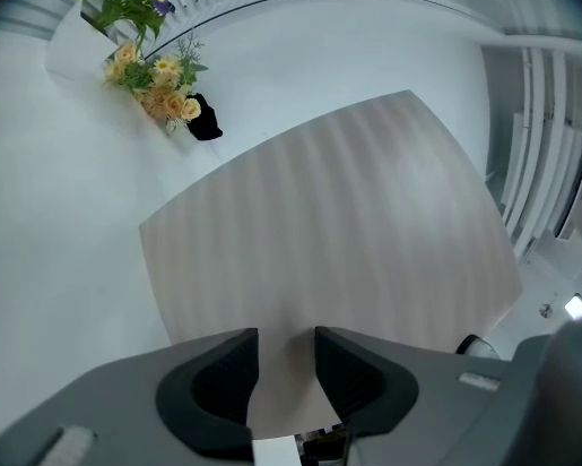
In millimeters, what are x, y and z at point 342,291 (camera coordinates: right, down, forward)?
(35, 39, 109)

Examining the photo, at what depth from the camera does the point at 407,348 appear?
0.061 meters

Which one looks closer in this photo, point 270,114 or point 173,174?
point 173,174

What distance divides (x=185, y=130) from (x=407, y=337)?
59.5cm

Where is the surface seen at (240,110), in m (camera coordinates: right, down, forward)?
(-0.183, -0.446, 0.534)

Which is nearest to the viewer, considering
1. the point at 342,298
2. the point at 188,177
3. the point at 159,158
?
the point at 342,298

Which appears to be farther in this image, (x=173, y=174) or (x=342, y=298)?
(x=173, y=174)

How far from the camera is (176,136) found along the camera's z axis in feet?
1.067

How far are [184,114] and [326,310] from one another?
378mm

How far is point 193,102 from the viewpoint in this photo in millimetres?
248

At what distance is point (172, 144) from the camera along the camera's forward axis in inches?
11.48

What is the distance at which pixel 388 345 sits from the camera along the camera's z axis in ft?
0.224

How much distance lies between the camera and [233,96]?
502 millimetres

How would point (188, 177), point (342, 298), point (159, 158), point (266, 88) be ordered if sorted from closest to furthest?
point (342, 298) → point (159, 158) → point (188, 177) → point (266, 88)

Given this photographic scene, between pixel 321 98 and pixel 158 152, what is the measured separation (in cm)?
60.9

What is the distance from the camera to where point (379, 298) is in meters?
0.104

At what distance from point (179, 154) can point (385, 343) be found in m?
0.433

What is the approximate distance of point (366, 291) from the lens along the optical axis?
0.106 meters

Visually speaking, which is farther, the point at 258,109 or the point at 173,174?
the point at 258,109

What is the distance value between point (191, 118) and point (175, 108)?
36 mm

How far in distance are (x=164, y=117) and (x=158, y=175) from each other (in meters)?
0.134

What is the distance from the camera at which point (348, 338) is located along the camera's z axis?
85mm

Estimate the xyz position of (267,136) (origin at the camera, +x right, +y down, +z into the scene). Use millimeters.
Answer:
(-91, -372, 606)
